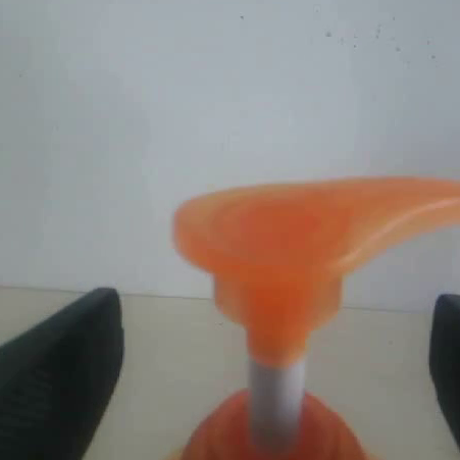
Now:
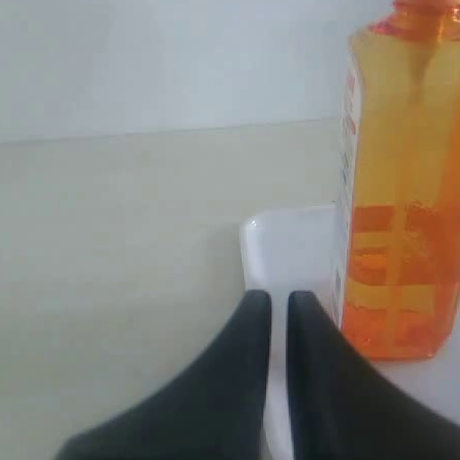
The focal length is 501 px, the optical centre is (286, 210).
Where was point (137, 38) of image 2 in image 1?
[117, 196]
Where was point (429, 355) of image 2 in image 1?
out of view
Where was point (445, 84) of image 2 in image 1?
out of view
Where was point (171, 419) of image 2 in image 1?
on the gripper
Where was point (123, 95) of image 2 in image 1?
[98, 253]
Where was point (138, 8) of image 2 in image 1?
[119, 165]
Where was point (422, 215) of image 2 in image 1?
out of view
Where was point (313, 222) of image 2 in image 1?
out of view
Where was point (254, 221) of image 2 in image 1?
out of view
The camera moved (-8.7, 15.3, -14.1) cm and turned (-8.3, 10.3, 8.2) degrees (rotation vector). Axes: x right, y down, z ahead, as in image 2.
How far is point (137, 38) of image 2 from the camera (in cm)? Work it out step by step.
Same point in image 1: (117, 196)
Lens distortion: small
Corrected for the turn = (117, 196) rotated by (8.3, -10.3, -8.2) degrees = (1, 152)
Disparity in x = 1 - 137 = -136 px
Pixels from centre = 1 - 286 = -285 px
Depth = (focal length · move right - pixels from centre · move ahead) / disparity = (501 · (-8.7) - (-285) · (-14.1)) / (-136) = (-4358.7 - 4018.5) / (-136) = -8377.2 / (-136) = 61.6 cm
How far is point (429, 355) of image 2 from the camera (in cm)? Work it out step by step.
Same point in image 1: out of view, so can't triangulate
Estimated depth ≈ 33.1 cm
